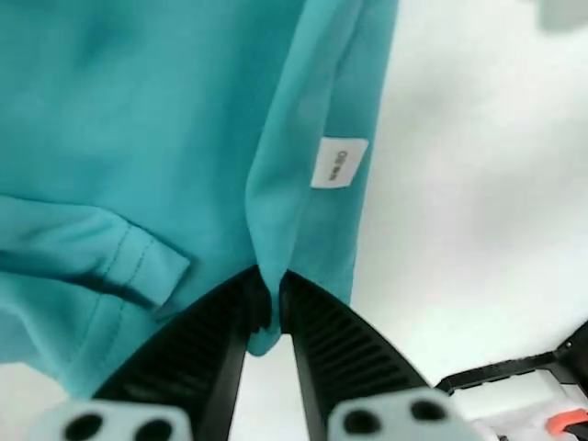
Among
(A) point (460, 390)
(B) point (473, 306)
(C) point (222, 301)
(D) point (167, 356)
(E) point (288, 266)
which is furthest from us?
(A) point (460, 390)

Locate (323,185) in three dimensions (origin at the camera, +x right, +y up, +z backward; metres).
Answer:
(0.010, 0.011, -0.131)

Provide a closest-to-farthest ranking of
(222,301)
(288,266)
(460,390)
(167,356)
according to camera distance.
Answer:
(167,356), (222,301), (288,266), (460,390)

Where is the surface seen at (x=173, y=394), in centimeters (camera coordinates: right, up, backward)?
(-2.4, -3.4, -8.2)

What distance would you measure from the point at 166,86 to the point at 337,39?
0.157 feet

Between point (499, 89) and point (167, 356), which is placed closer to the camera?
point (167, 356)

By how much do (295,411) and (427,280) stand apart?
0.346 feet

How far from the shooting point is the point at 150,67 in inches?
4.38

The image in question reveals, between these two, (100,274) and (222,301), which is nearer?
(222,301)

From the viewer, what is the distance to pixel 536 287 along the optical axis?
18.2 cm

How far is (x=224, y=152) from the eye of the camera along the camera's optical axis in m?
0.125

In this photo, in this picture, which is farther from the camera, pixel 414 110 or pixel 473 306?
pixel 473 306

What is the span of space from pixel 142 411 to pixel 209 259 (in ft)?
0.244

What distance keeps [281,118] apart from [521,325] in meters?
0.160

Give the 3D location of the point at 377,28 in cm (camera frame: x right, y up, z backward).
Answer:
(2.1, 4.8, -10.5)

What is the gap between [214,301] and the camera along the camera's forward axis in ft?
0.369

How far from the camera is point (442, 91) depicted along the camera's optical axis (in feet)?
0.391

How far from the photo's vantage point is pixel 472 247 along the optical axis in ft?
0.528

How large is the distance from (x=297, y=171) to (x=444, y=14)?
0.057 metres

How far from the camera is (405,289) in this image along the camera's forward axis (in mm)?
171

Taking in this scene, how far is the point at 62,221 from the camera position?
0.132m

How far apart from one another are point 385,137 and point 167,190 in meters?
0.069

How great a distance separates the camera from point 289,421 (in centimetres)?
22.4
